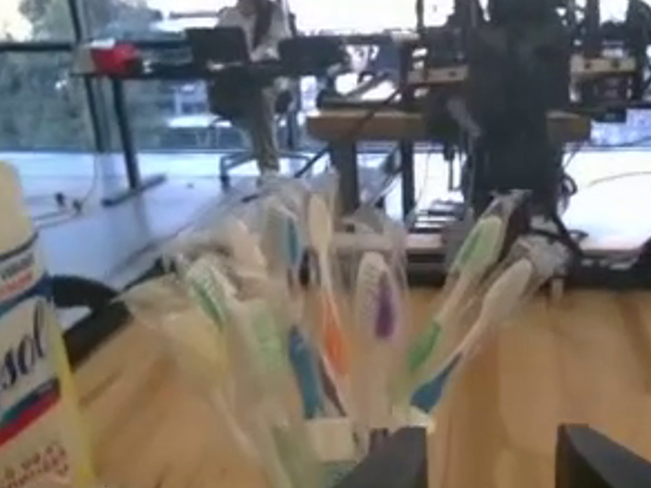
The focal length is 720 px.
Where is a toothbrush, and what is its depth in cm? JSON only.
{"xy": [509, 288], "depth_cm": 34.3}
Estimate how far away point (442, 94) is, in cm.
55.5
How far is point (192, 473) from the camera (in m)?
0.46
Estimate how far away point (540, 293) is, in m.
0.73
